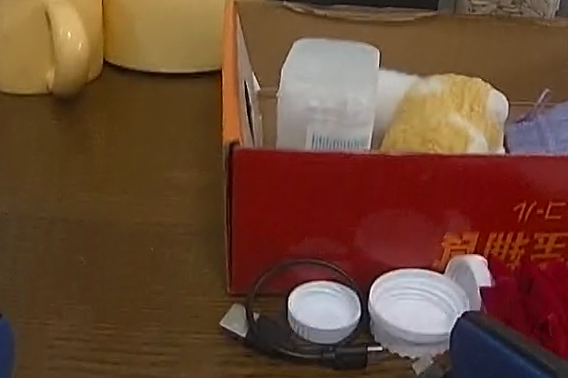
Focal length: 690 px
Q1. Select the object that is smaller in real life: the mug or the white round lid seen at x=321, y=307.
A1. The white round lid

Q2. To bring the white round lid to the yellow plush toy, is the motion to the right or to the left in the image?
A2. Right

Q3. For a robot that picked up the mug, which way would it carry it to reach the box seen at x=373, y=213, left or right in the frame?
A3. Right

Q4. Looking at the picture, is the mug down or up from the white round lid? Just say which.
A4. Up

Q5. is the mug closer to the camera than the white round lid or farther? one word please
A5. Farther

